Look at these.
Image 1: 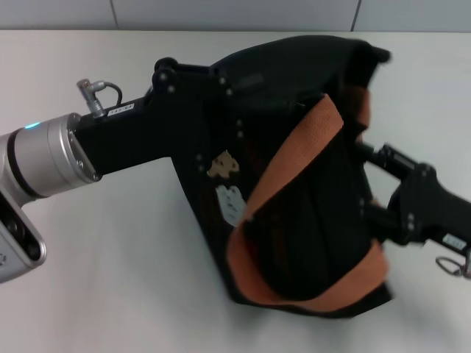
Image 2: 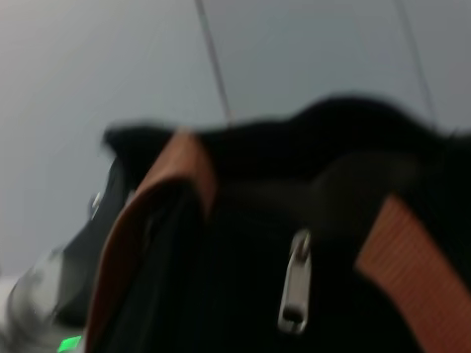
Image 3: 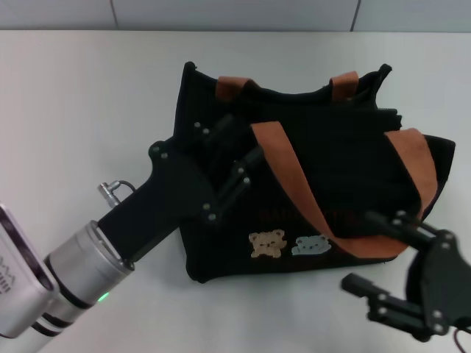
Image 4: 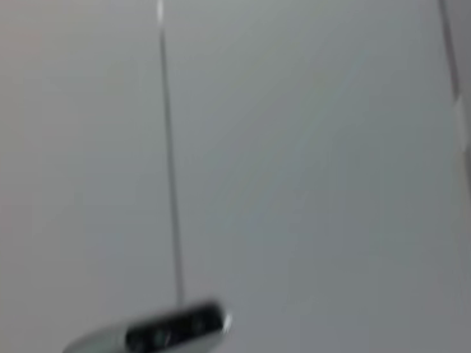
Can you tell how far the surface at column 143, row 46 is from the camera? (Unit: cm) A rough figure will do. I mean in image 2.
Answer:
about 92 cm
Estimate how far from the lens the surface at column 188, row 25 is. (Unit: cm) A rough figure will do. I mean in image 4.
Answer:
about 92 cm
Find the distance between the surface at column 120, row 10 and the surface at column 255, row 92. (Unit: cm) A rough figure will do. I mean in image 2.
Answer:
about 24 cm
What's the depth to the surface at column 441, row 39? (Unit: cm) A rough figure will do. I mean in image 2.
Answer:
about 61 cm
